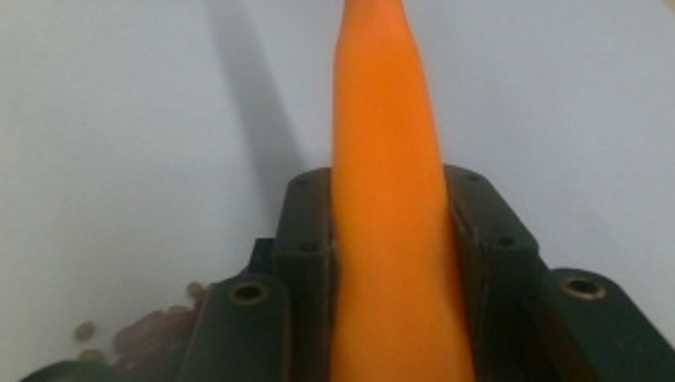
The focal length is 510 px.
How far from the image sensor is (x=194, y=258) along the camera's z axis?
0.499ft

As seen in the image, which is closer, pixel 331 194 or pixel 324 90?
pixel 331 194

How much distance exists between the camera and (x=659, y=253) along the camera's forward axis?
191 millimetres

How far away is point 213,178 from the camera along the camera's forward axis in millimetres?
171

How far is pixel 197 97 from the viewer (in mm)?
192

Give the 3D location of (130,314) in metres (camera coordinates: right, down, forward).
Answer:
(-0.056, 0.033, 0.138)

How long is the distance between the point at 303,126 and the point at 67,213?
0.279ft

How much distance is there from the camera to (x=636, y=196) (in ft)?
0.68

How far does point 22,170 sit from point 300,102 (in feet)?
0.32

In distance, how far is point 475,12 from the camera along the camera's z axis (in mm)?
267

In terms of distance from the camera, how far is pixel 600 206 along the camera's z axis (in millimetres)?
199

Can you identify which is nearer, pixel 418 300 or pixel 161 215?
pixel 418 300

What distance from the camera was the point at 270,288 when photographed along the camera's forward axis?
0.07 m

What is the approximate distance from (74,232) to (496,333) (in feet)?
0.41

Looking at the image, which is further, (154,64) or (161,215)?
(154,64)

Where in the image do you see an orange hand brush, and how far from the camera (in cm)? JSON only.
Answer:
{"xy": [381, 76], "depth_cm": 9.5}

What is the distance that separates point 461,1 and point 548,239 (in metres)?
0.15

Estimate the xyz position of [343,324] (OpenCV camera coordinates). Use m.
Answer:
(0.001, 0.020, 0.078)
